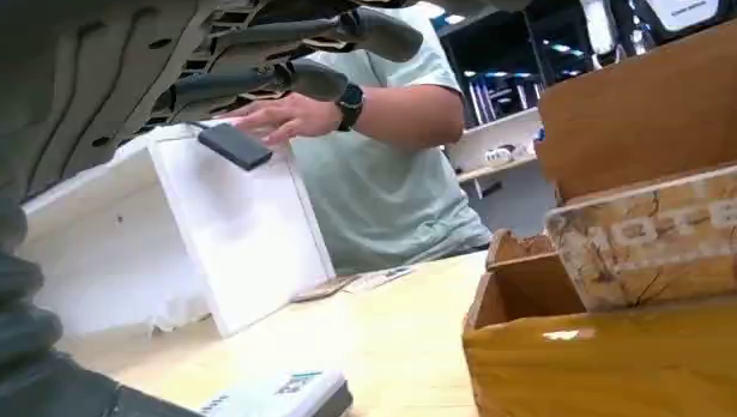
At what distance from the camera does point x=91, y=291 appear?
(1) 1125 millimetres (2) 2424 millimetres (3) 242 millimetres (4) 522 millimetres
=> 1
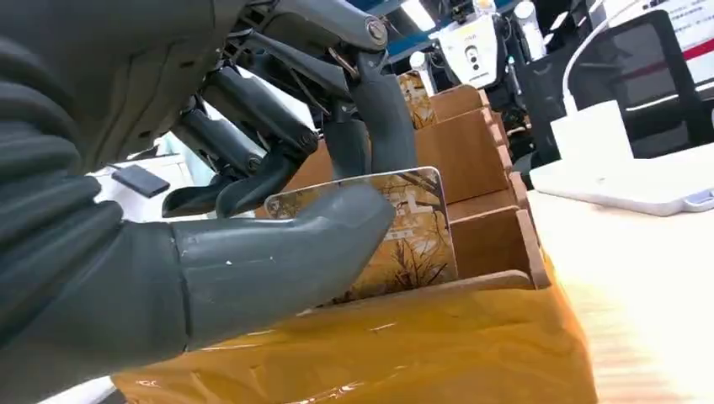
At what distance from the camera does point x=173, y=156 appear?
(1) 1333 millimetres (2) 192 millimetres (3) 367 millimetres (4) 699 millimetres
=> 4
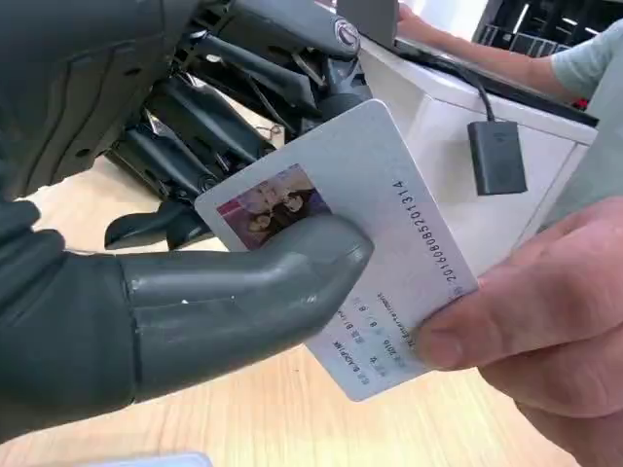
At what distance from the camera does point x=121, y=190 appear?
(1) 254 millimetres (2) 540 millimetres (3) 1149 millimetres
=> 2
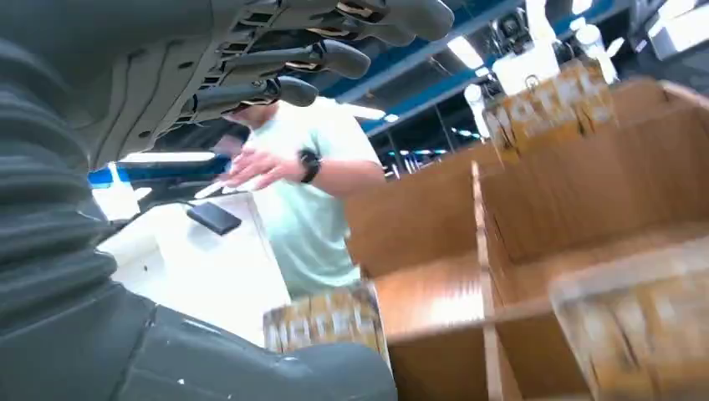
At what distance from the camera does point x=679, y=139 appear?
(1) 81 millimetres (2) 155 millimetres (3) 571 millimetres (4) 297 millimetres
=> 2
